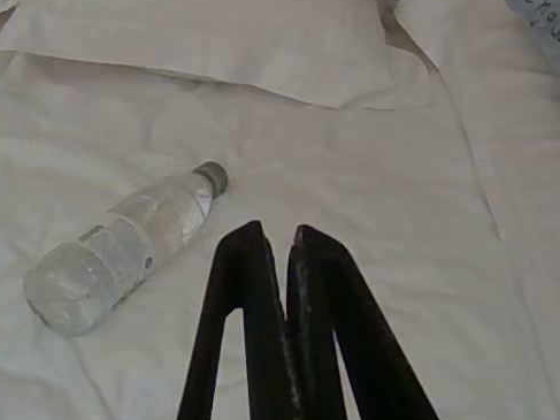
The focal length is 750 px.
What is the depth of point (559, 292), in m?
0.557
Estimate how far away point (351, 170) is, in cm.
72.5
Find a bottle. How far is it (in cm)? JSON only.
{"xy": [83, 279], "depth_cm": 56.8}
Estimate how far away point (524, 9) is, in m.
0.684
